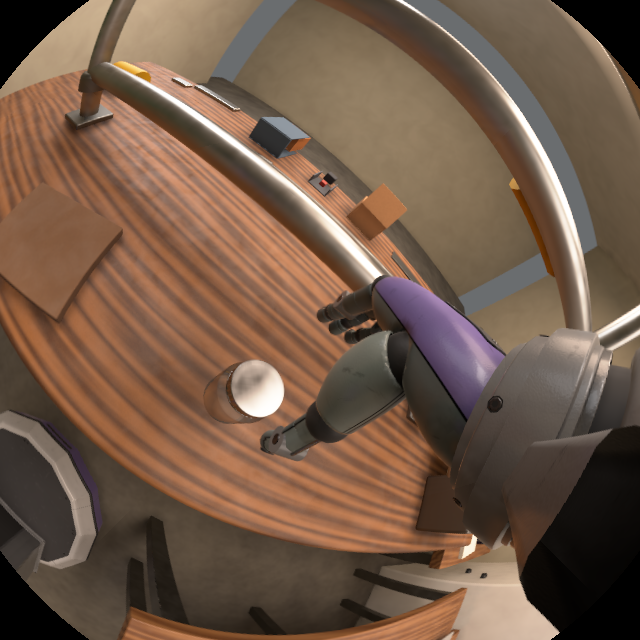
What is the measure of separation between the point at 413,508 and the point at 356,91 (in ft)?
15.03

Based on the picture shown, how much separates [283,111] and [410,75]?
7.368 feet

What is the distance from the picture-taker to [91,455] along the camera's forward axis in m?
0.52

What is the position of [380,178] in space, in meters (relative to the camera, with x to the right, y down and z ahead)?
(1.032, -2.415, 3.474)

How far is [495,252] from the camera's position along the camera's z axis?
3.50 meters

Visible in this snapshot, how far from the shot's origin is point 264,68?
2.41 m

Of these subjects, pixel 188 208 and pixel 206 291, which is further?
pixel 188 208

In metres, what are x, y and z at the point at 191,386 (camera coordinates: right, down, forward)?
(-0.175, 0.091, 0.283)

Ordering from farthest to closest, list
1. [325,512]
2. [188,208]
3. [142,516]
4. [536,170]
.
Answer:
[142,516], [188,208], [325,512], [536,170]

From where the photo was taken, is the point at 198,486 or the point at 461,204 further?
the point at 461,204

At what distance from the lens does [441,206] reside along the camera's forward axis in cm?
341.0

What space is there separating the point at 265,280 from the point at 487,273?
4.91 meters

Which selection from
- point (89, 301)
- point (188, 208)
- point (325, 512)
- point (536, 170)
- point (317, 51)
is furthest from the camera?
point (317, 51)

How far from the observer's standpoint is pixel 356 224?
76.2 cm

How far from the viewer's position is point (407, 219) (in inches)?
150.44

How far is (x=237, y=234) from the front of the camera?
43.6 cm

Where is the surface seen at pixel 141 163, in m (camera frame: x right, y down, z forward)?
(-0.390, -0.342, 0.334)

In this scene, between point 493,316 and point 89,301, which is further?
point 493,316

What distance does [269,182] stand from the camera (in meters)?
0.29

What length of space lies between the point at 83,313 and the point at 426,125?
4.29 meters

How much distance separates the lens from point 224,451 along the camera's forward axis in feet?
0.89

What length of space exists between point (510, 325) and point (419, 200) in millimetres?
2544

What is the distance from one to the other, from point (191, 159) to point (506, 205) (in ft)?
14.92
